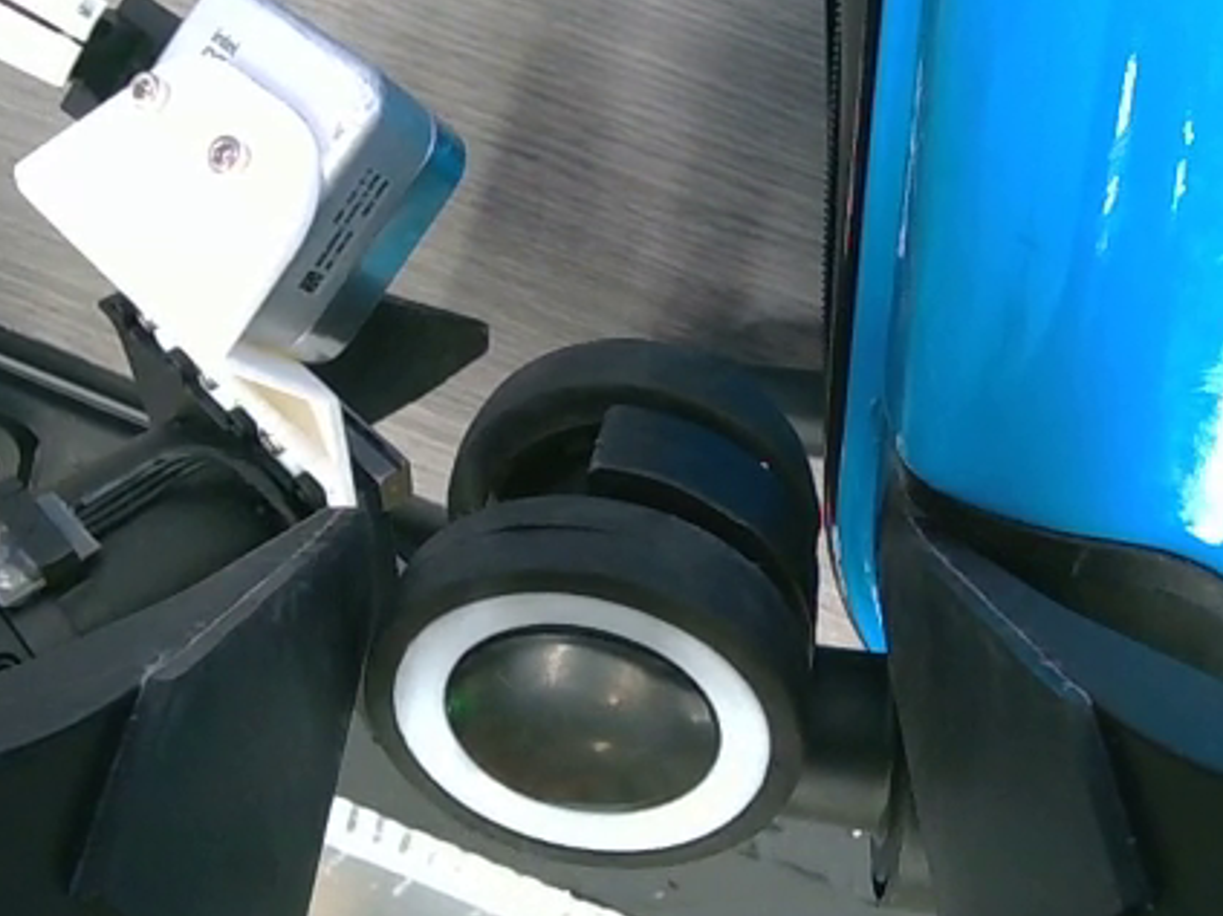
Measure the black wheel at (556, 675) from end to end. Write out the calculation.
Physical size ≈ 5.3 cm
Opposite edges: (371, 654), (802, 704)
Apparent size = √((802 − 371)² + (704 − 654)²) = 434 px
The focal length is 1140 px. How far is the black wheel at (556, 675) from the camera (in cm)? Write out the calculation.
Depth = focal length × physical size ÷ apparent size = 1140 × 5.3 ÷ 434 = 13.9 cm
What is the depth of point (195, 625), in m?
0.103
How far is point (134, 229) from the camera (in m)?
0.151
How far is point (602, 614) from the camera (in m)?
0.130
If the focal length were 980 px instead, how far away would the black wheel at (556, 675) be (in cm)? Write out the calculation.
Depth = focal length × physical size ÷ apparent size = 980 × 5.3 ÷ 434 = 12.0 cm
